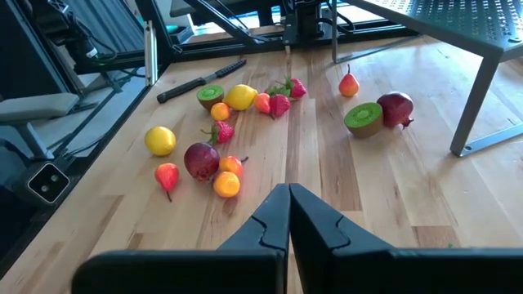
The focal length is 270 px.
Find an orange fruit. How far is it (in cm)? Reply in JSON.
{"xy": [225, 186], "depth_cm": 31.5}
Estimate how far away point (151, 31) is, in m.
0.609
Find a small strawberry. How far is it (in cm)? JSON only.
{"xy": [222, 131], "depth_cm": 39.7}
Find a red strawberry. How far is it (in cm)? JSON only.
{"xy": [280, 103], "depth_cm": 42.6}
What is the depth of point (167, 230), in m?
0.303
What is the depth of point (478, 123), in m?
0.351
